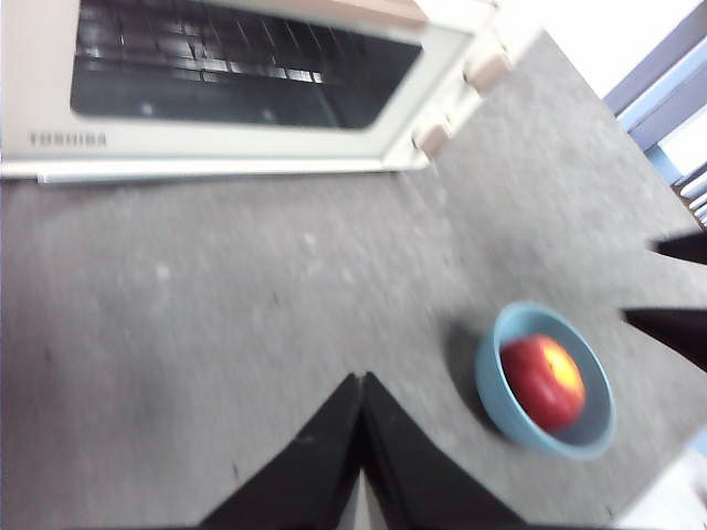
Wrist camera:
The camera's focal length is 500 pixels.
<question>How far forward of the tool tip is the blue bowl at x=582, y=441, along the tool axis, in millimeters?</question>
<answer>209 millimeters.</answer>
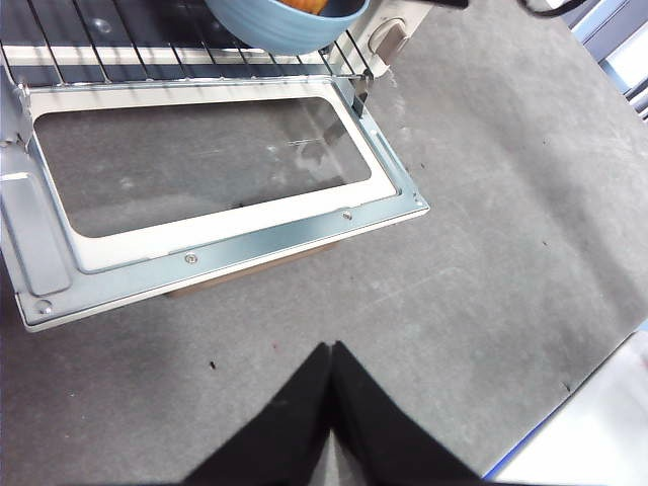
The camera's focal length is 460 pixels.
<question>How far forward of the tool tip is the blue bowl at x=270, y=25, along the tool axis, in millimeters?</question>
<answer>201 millimeters.</answer>
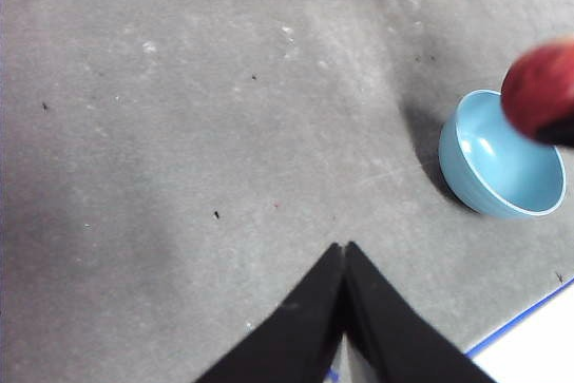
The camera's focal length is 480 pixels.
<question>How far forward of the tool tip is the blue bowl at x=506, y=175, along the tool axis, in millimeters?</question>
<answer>316 millimeters.</answer>
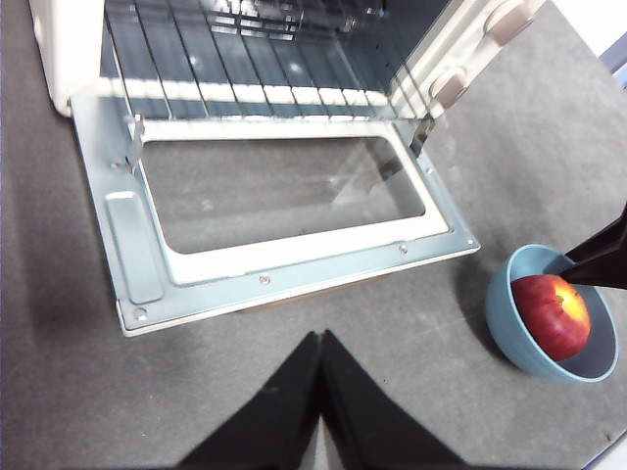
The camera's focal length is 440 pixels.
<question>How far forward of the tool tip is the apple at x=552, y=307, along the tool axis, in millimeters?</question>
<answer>212 millimeters.</answer>
